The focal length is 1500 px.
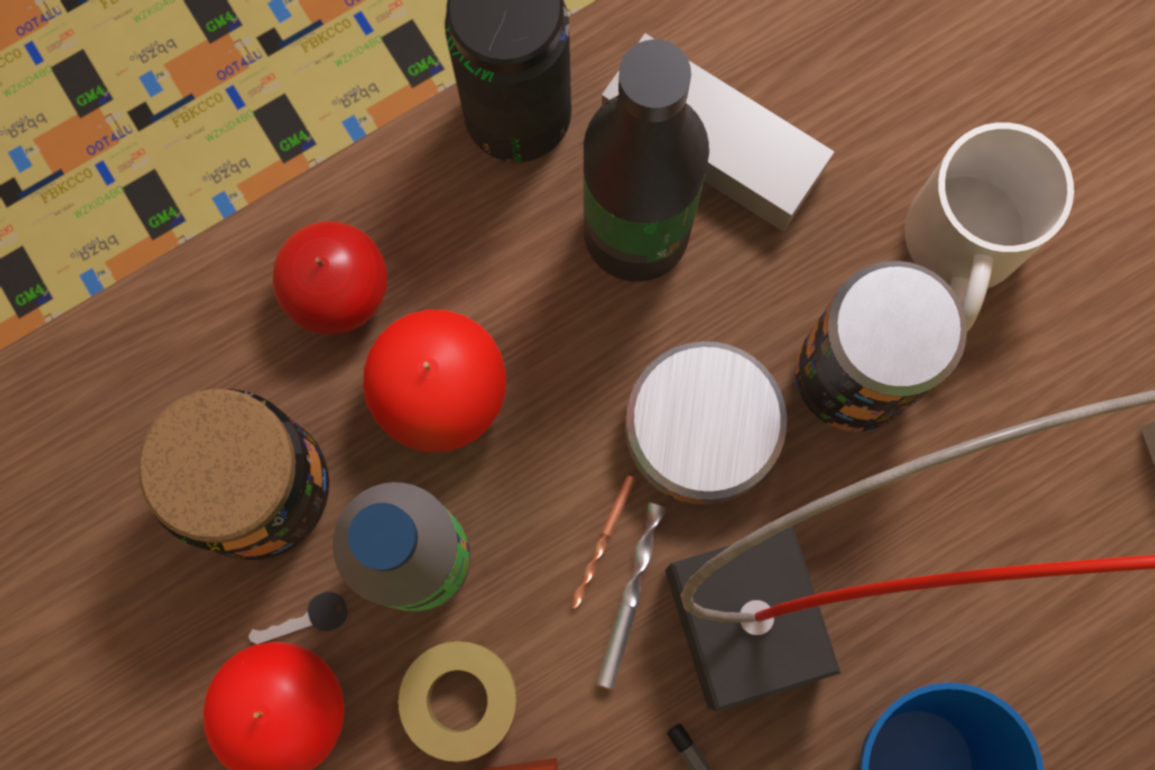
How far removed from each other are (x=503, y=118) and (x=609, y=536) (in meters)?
0.23

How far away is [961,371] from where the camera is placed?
0.83m

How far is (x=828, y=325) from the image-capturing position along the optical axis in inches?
28.20

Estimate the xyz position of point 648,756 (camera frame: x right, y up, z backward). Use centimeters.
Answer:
(3.8, -19.7, -79.6)

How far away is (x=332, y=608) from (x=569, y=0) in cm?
120.3

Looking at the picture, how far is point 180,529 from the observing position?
2.361ft

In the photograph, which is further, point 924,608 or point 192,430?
point 924,608

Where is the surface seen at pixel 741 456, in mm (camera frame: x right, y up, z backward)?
(86, -38, -789)

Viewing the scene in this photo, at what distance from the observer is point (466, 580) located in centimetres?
81.3

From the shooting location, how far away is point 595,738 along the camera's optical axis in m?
0.80

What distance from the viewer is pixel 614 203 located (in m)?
0.71

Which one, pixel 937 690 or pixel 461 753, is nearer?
pixel 937 690

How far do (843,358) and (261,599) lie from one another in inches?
13.33

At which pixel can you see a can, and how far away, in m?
[705,423], 0.792 m

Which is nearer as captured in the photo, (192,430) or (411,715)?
(192,430)

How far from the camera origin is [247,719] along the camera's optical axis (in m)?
0.74

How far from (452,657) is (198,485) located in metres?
0.16

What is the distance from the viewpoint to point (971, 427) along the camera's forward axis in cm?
82.6
